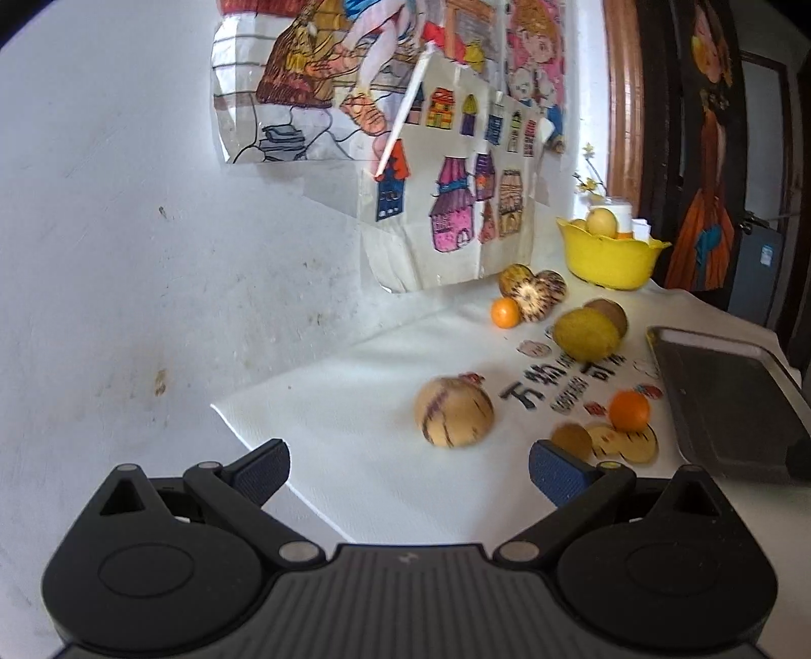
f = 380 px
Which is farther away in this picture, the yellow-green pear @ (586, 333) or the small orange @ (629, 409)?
yellow-green pear
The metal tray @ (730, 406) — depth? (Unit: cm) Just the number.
26.7
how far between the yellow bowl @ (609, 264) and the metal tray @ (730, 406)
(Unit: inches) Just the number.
13.6
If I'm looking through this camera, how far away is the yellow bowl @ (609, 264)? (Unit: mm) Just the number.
550
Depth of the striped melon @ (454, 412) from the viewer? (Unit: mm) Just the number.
221
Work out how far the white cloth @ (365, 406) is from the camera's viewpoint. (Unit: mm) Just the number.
275
